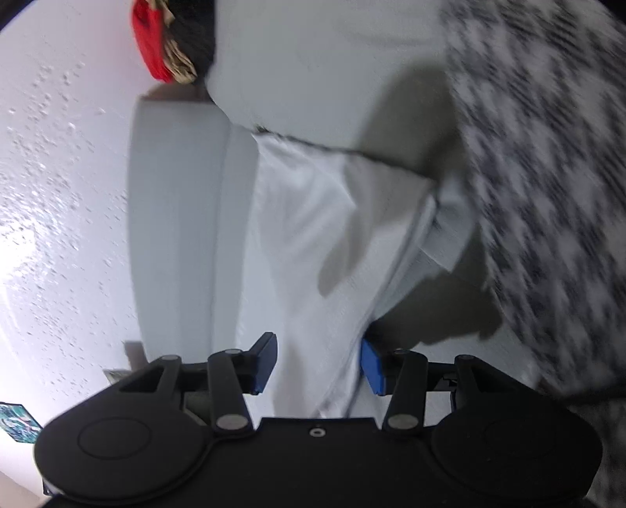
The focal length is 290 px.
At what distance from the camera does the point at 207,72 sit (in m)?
0.405

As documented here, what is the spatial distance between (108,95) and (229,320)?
2.076 ft

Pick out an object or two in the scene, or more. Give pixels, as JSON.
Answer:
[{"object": "textured white wall", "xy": [58, 176]}]

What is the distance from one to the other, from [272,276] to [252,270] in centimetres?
10.1

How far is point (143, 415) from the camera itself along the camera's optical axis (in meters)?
0.053

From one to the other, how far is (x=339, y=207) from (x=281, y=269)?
0.105m

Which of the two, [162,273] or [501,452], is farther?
[162,273]

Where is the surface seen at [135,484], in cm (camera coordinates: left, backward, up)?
(3.3, -3.3, -3.7)

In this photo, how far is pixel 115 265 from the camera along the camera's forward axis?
741 mm

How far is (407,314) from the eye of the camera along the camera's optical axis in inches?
6.26

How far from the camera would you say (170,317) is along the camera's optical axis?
2.558 feet

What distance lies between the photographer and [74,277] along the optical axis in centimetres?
68.3

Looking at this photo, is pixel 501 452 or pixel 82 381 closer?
pixel 501 452

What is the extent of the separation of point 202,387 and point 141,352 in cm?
114.5

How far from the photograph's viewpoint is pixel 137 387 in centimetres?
6.9

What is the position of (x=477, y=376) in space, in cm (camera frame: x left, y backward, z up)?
(-4.9, -7.9, -3.2)

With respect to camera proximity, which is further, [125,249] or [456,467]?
[125,249]

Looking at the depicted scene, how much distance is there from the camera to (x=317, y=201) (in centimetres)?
21.2
